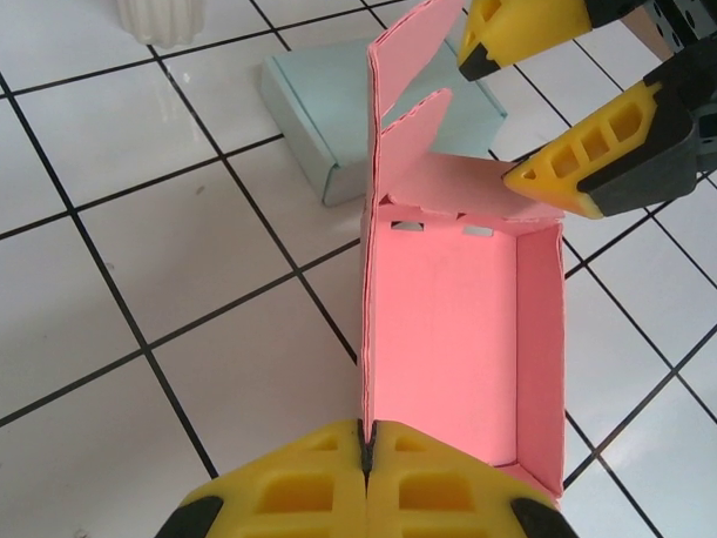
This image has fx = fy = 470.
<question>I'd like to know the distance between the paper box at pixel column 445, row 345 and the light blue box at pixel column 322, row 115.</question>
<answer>16.7 cm</answer>
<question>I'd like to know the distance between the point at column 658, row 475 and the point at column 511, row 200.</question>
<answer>21.4 cm</answer>
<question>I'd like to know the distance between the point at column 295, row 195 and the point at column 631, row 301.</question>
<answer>26.8 cm</answer>
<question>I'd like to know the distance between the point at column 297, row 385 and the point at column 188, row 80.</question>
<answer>23.9 cm</answer>
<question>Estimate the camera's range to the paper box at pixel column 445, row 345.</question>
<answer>27.1 cm</answer>
